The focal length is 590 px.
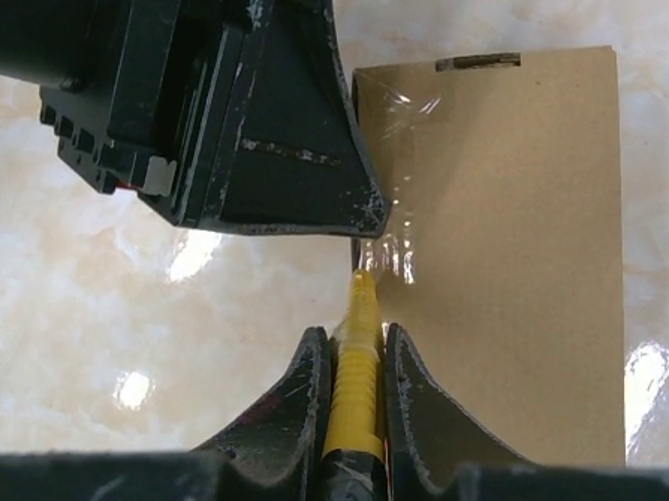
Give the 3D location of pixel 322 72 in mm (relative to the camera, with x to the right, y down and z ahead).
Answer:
(-3, -51, 169)

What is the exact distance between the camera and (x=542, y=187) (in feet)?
0.65

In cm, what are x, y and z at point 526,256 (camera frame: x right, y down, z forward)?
(6.6, 0.2, 19.9)

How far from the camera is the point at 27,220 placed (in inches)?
12.31

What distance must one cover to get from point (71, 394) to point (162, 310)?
0.07 meters

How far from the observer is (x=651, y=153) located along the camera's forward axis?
0.781 ft

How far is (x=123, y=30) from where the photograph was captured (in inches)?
5.36

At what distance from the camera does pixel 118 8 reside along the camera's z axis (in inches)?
5.52

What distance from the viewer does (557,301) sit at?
19.6cm

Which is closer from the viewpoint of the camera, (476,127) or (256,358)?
(476,127)

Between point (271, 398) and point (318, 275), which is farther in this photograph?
point (318, 275)

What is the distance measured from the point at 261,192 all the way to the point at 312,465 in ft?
0.34

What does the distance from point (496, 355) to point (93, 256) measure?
0.678 feet

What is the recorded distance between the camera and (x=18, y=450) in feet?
1.02

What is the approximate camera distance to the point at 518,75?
7.91 inches

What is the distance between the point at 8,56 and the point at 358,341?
4.08 inches

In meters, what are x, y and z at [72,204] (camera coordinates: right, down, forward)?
(-0.132, -0.023, 0.307)

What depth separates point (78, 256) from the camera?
0.999 ft

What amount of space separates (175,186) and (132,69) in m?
0.03

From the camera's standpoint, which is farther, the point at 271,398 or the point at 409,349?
the point at 409,349

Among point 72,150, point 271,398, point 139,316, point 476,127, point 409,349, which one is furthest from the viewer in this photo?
point 139,316

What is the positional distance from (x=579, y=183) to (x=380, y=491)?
5.78 inches

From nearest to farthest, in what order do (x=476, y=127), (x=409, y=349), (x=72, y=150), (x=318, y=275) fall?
(x=409, y=349)
(x=72, y=150)
(x=476, y=127)
(x=318, y=275)
